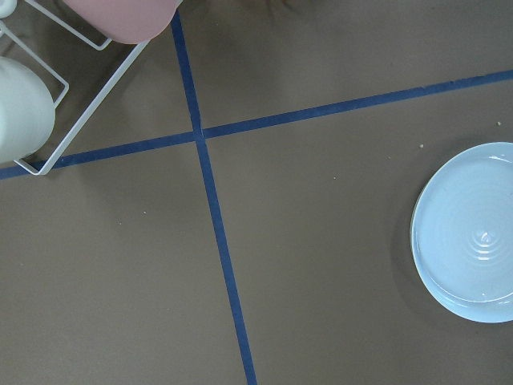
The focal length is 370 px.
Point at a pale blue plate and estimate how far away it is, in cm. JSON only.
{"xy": [473, 233], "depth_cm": 39.5}
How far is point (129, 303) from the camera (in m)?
0.363
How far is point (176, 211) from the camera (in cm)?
36.2
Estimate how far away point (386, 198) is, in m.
0.385
